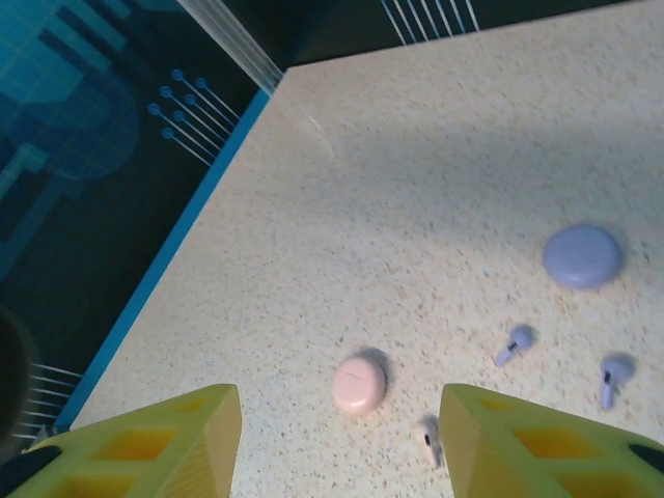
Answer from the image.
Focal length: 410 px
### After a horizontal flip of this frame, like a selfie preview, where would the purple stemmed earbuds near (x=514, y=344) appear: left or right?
left

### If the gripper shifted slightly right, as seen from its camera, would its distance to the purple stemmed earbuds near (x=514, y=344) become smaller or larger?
smaller

